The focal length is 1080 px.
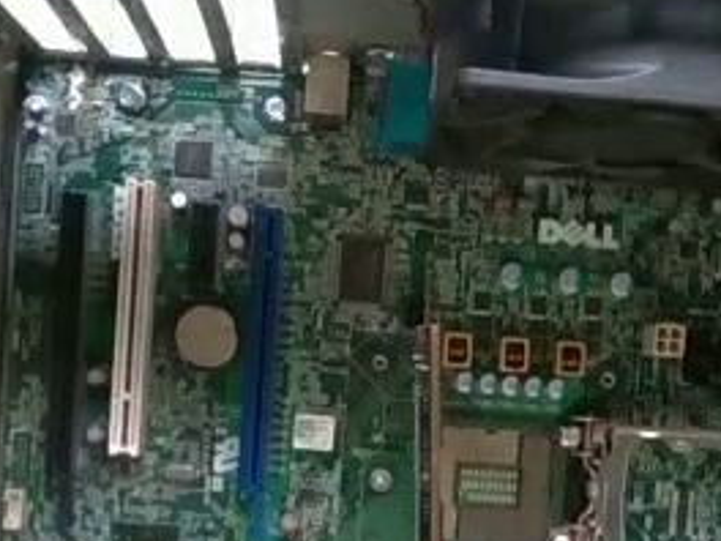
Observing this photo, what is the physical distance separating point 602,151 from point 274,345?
0.407 ft

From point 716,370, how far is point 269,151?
0.531 feet

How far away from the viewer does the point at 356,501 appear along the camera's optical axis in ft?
1.13

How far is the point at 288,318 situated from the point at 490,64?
148 millimetres

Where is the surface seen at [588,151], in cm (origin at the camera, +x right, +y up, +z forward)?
(5.7, 2.9, 27.7)

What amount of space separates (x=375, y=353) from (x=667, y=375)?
0.10m

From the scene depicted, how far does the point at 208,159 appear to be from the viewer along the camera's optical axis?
1.152 feet

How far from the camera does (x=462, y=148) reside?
0.28m

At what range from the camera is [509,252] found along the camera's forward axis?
354 millimetres

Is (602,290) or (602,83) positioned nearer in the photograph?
(602,83)

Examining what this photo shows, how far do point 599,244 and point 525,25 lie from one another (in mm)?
145

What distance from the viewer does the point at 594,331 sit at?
35.2cm

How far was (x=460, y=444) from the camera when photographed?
13.62 inches

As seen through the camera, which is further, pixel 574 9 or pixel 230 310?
pixel 230 310

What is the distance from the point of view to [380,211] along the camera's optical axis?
0.35 m

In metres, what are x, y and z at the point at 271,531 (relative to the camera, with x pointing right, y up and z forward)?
(-0.029, -0.085, 0.344)

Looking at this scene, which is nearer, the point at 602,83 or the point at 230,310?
the point at 602,83

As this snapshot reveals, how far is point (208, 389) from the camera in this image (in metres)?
0.35

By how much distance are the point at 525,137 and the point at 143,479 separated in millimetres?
165

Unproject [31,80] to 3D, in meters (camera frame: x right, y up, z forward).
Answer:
(-0.105, 0.059, 0.352)

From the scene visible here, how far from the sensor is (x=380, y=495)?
1.134 feet
